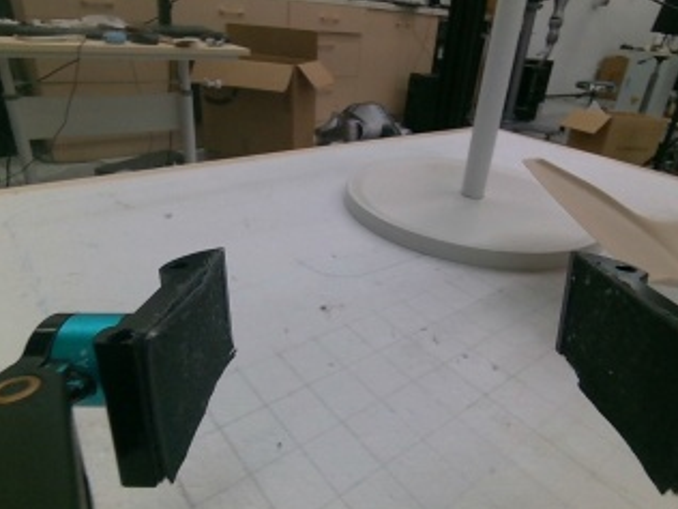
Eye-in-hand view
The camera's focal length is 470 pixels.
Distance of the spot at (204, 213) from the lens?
336 millimetres
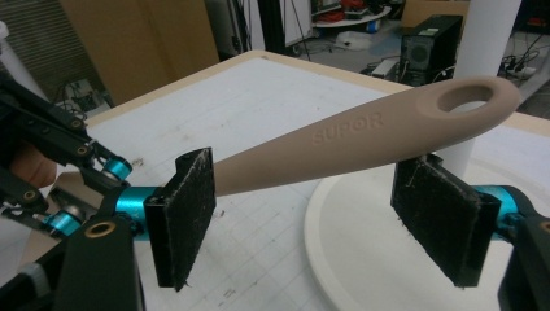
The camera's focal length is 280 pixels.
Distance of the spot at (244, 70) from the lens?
583 millimetres
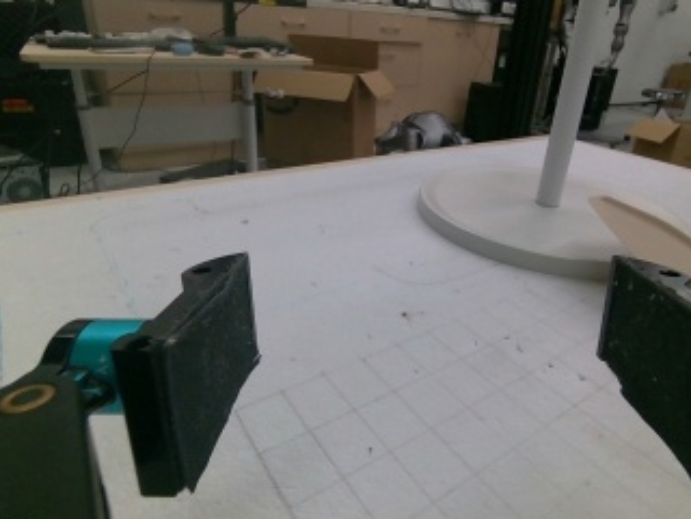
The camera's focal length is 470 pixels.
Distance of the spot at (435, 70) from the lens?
2872 millimetres
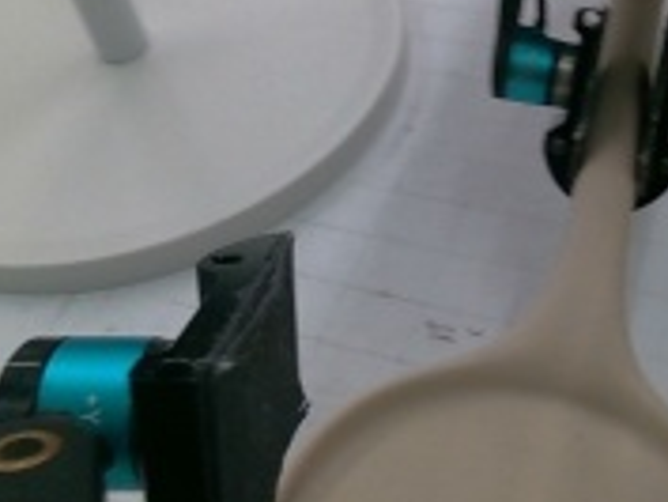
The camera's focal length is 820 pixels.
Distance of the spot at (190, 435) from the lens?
74 millimetres
